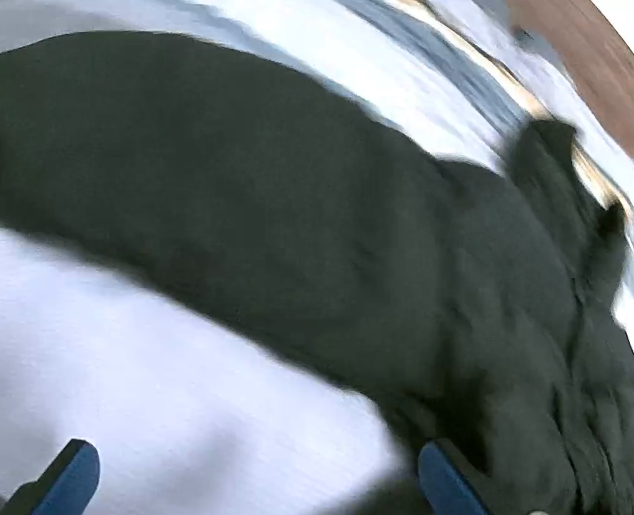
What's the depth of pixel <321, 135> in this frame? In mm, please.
About 234 mm

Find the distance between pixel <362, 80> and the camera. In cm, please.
About 41.9 cm

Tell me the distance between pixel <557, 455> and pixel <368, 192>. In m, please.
About 0.215 m

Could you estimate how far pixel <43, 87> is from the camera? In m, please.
About 0.151 m

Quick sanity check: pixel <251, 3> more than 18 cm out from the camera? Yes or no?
Yes

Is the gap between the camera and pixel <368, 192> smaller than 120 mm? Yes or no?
No

